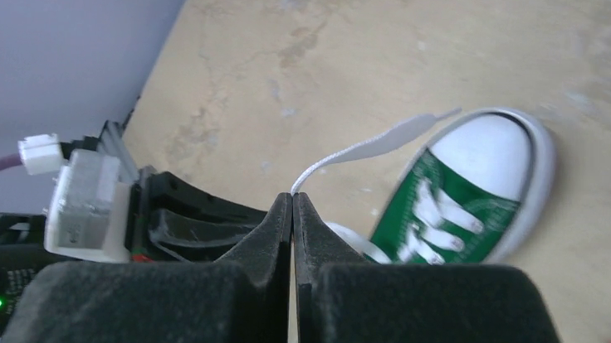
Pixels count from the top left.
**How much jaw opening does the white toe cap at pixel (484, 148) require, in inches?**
It measures about 2.2 in.

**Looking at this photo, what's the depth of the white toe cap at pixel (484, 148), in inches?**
Close to 9.5 in.

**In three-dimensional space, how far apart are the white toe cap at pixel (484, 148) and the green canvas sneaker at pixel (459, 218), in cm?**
Close to 5.0 cm.

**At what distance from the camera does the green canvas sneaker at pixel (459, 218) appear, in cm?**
Depth: 23.4 cm.

